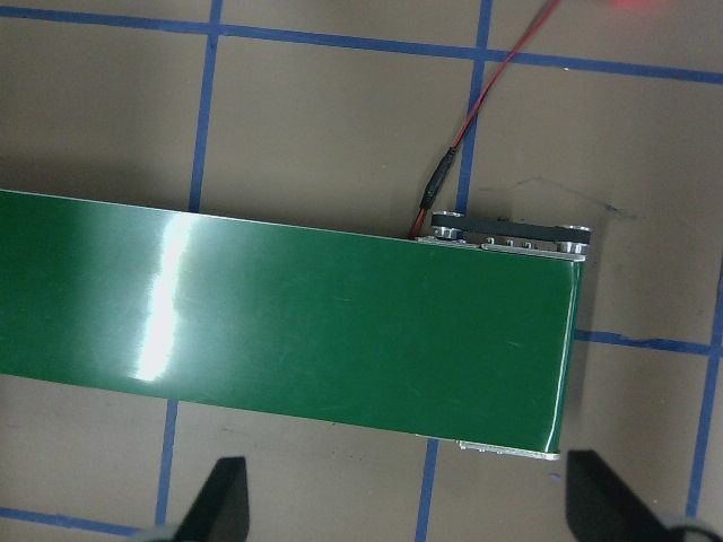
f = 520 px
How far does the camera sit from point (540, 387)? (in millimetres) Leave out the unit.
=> 402
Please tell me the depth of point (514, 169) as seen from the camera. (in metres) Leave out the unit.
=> 0.461
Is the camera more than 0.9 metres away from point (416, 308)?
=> no
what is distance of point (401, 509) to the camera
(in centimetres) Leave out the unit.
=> 47.9
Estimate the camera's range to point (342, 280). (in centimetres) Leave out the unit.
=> 40.8
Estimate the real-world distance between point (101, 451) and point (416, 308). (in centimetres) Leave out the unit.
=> 33.1
